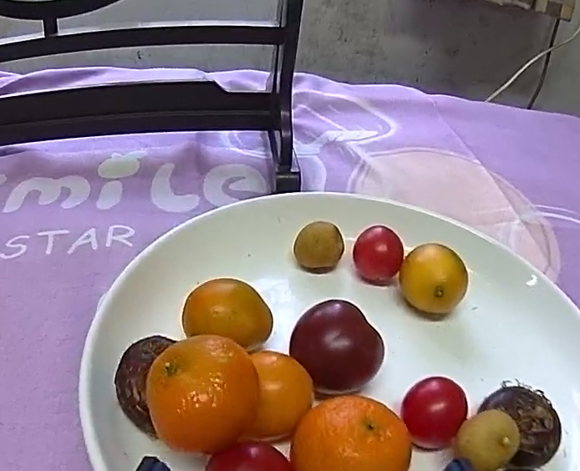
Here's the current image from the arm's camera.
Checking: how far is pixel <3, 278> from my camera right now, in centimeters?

Approx. 26.6 centimeters

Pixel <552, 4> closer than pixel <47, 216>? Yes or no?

No

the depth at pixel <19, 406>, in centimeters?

Approx. 20.6 centimeters

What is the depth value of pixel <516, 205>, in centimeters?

Approx. 37.6 centimeters

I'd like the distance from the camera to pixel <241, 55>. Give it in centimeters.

Approx. 98.2 centimeters

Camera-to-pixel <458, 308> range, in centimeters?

Approx. 28.4 centimeters

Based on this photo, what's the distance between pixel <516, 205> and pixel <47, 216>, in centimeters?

Approx. 34.0 centimeters

